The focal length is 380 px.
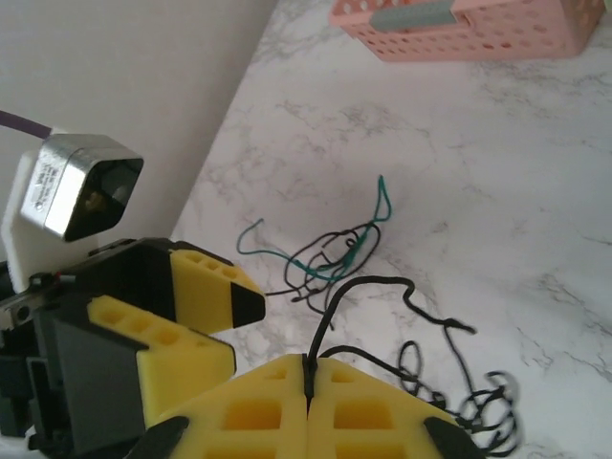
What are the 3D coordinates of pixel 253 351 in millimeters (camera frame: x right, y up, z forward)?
(-57, -129, 409)

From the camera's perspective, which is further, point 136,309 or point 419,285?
point 419,285

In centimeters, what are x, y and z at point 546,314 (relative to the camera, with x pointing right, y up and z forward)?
(14.9, -5.1, 23.2)

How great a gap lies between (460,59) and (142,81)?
1.630 feet

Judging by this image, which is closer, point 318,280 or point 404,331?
point 404,331

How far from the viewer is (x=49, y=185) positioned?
0.158m

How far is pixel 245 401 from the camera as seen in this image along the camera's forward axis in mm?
71

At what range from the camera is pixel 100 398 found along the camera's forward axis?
0.463ft

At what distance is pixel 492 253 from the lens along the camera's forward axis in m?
0.266

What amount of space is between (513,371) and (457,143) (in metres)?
0.180

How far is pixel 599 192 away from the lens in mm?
232

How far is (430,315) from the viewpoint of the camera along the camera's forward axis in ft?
0.930

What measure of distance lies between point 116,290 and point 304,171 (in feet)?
0.937

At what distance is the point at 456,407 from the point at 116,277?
22.8 cm

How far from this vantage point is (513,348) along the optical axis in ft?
0.782

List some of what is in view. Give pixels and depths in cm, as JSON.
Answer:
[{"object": "pink basket", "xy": [458, 24], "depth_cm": 26.6}, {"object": "loose black coil", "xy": [470, 395], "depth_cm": 24.7}]

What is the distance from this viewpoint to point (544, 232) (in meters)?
0.247

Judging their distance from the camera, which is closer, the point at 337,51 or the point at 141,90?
the point at 337,51
